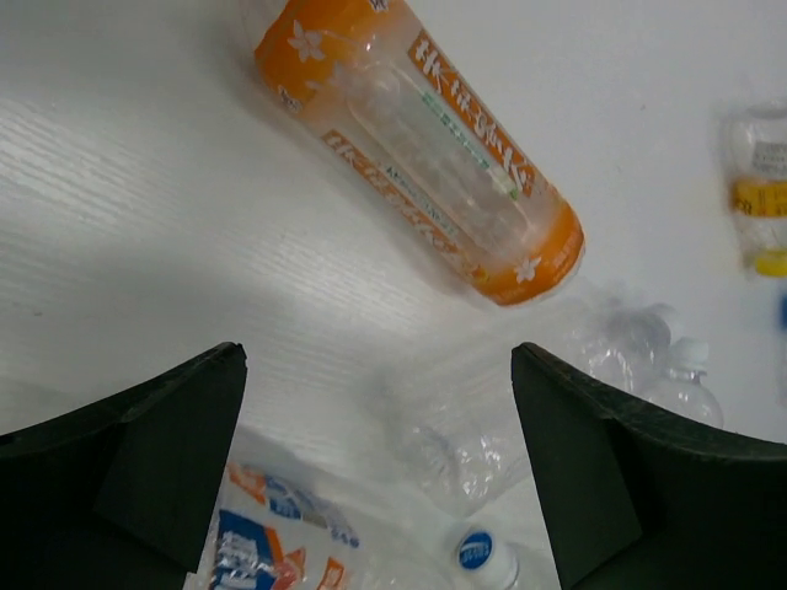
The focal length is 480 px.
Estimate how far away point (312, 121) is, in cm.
19.9
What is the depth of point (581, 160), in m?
0.330
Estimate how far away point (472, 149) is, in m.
0.206
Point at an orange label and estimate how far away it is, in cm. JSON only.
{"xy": [755, 199], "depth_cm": 38.6}
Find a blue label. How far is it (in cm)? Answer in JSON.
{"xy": [476, 546], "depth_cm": 30.0}
